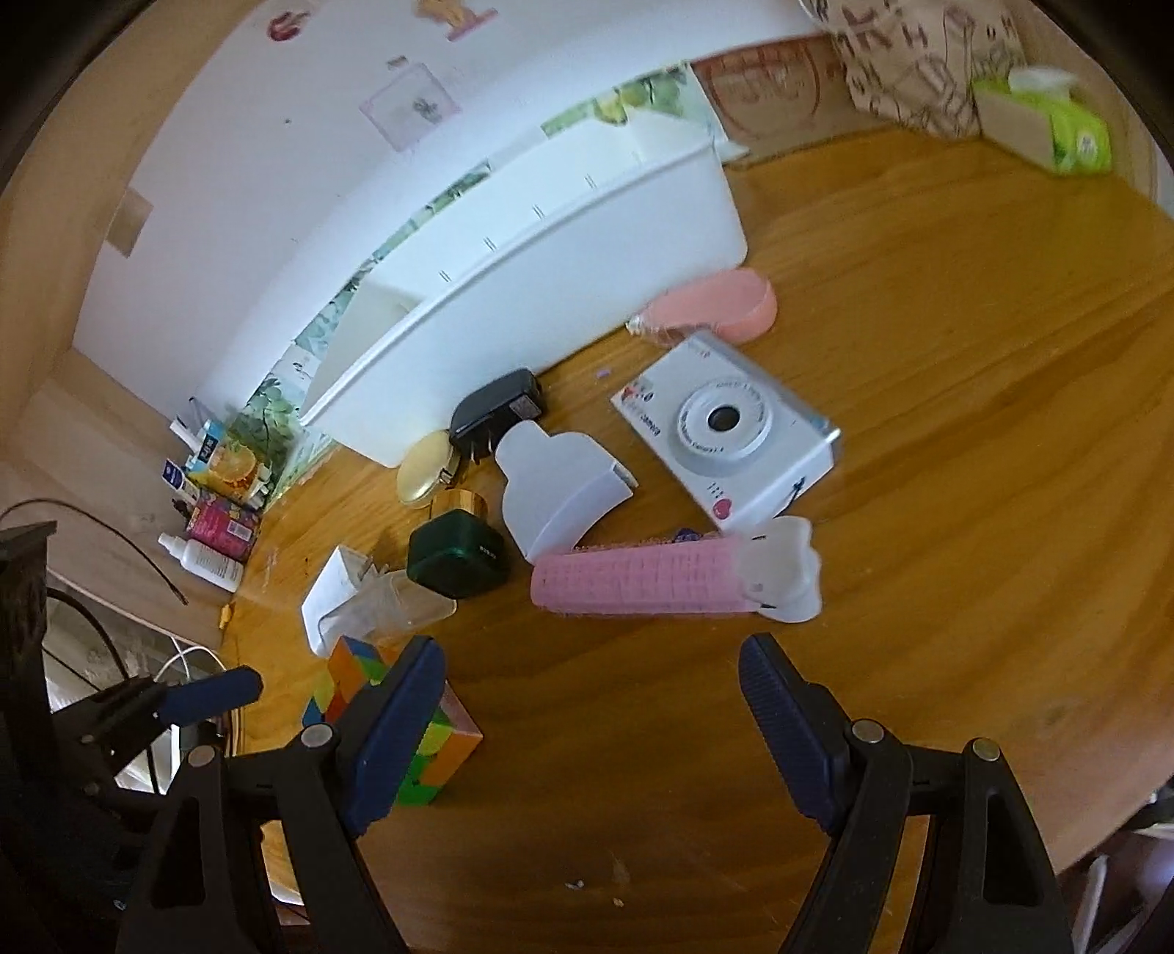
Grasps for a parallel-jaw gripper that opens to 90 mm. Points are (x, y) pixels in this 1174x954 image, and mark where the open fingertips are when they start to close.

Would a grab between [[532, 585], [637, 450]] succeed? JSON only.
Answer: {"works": true}

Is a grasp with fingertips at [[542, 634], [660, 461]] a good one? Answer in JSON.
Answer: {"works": true}

